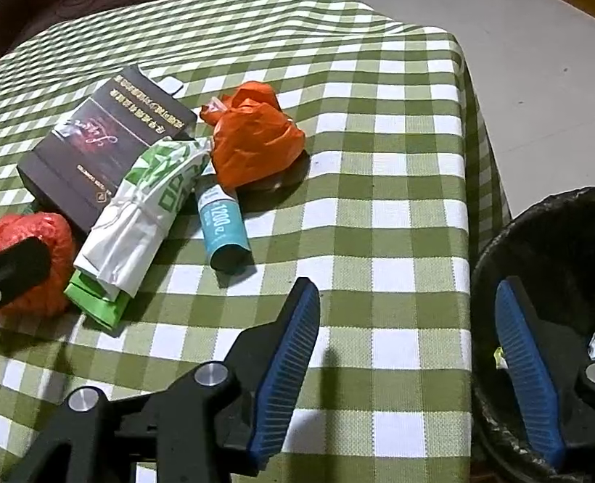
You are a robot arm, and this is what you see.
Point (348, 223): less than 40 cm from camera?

yep

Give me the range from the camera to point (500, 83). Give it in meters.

It's roughly 1.146 m from the lens.

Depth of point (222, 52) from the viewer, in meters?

I'd say 0.314 m.

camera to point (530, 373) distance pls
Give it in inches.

Maybe 3.1 in.

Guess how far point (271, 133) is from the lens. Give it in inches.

7.2 in from the camera.

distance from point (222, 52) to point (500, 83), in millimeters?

1099 mm

